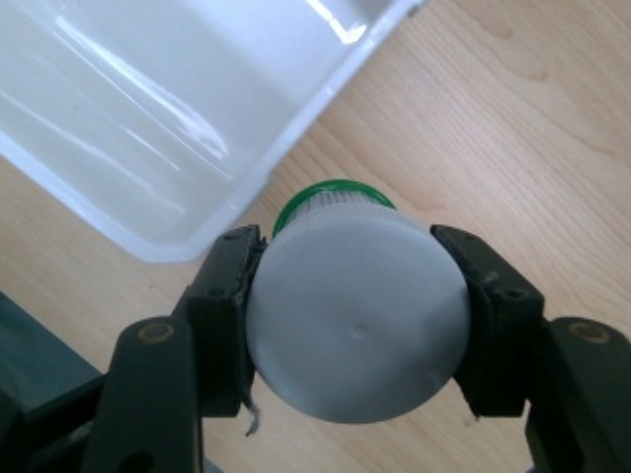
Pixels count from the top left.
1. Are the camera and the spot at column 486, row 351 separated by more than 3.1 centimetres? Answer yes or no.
yes
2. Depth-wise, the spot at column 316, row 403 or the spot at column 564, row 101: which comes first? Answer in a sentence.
Between the spot at column 316, row 403 and the spot at column 564, row 101, the one more in the foreground is the spot at column 316, row 403.
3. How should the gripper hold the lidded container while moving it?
Firmly by its sides, keeping it upright
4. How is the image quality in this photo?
The picture is slightly soft and grainy, with bright reflections on the clear plastic.
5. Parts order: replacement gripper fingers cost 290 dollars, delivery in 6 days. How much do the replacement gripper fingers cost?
The replacement gripper fingers cost 290 dollars.
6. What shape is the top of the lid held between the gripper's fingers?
Round, like a disc
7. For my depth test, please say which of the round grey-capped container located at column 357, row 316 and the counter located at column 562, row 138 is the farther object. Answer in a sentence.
Depth comparison of the round grey-capped container located at column 357, row 316 and the counter located at column 562, row 138: the farther is the counter.
